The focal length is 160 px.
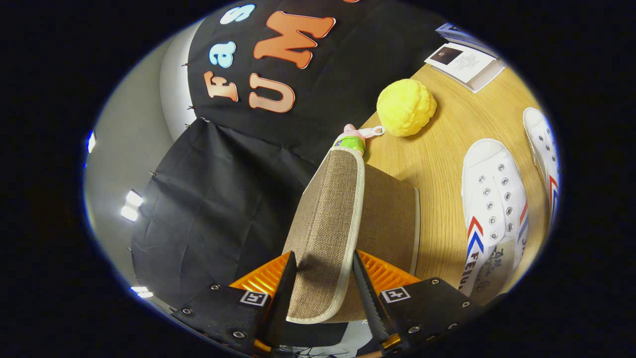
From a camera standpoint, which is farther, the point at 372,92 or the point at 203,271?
the point at 203,271

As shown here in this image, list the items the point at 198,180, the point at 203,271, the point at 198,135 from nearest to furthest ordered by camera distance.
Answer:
the point at 203,271
the point at 198,180
the point at 198,135

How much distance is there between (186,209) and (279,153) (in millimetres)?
859

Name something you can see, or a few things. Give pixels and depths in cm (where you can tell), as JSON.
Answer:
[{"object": "storage box", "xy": [390, 219]}, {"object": "small toy", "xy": [354, 138], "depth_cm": 54.5}, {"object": "table", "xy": [447, 148], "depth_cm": 22.9}, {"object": "white booklet", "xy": [464, 62]}, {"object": "yellow sponge ball", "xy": [407, 107], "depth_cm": 25.8}]

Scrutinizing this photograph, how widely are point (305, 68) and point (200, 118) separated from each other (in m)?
1.276

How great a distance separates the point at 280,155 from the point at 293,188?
0.995ft

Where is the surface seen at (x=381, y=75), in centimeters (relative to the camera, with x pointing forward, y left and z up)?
(51.7, -25.3, 54.6)

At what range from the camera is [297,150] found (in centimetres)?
122.7

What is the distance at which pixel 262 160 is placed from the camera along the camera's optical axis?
116.1 centimetres

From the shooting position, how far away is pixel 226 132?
1.155 meters

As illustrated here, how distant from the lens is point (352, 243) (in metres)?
0.137

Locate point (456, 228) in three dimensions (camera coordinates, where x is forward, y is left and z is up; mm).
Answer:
(163, -187, -68)

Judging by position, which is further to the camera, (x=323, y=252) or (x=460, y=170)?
(x=460, y=170)

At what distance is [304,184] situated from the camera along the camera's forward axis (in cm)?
120.1

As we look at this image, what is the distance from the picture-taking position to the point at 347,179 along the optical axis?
0.169 metres

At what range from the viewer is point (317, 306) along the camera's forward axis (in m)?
0.105

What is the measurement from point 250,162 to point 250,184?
0.206m

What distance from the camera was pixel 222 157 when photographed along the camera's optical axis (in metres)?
1.070
